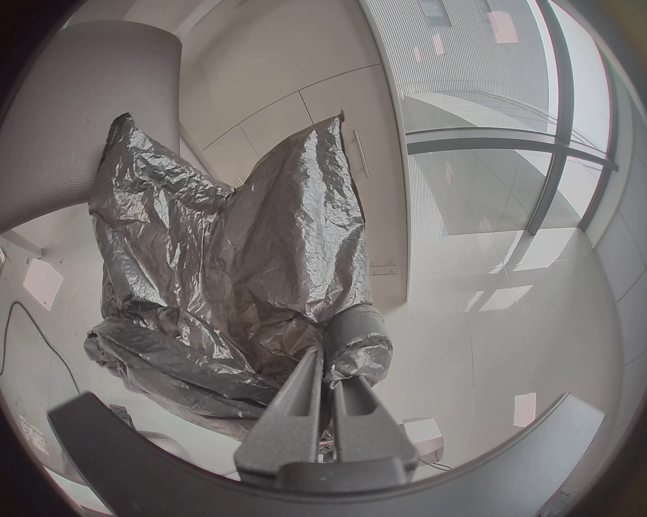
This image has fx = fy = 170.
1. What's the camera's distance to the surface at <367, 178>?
Around 0.525 m.
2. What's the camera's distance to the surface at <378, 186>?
Around 0.537 m.
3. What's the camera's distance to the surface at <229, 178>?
Around 0.618 m.
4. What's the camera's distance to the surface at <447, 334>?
Around 0.887 m.
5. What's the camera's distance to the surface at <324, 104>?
Around 0.368 m.
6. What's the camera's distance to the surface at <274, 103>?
Around 0.379 m.
